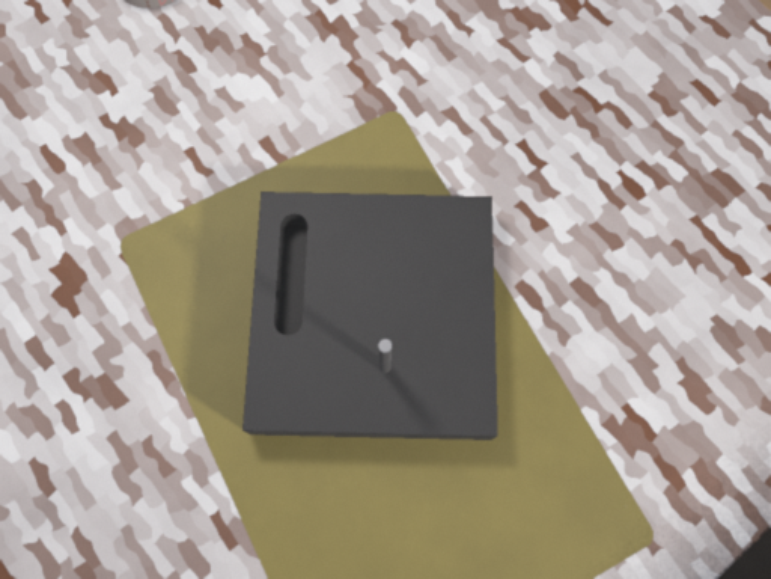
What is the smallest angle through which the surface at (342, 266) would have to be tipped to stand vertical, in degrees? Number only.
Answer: 90
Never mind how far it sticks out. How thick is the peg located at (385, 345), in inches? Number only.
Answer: 0.3
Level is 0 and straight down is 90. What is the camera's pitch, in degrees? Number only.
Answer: 73
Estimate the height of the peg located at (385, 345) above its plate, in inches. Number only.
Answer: 2.7
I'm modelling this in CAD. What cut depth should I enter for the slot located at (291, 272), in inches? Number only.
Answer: 0.8
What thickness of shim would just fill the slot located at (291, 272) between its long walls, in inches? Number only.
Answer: 0.7
